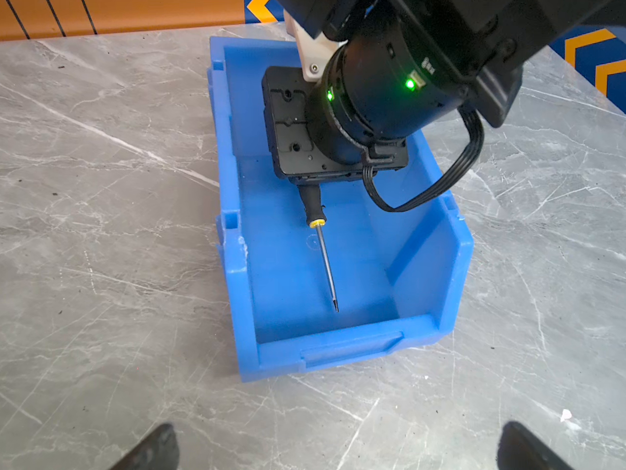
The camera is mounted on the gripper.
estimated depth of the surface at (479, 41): 0.122 m.
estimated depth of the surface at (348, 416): 0.246 m.
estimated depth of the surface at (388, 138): 0.179 m.
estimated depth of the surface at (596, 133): 0.487 m.
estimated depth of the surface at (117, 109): 0.387 m.
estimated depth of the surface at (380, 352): 0.245 m.
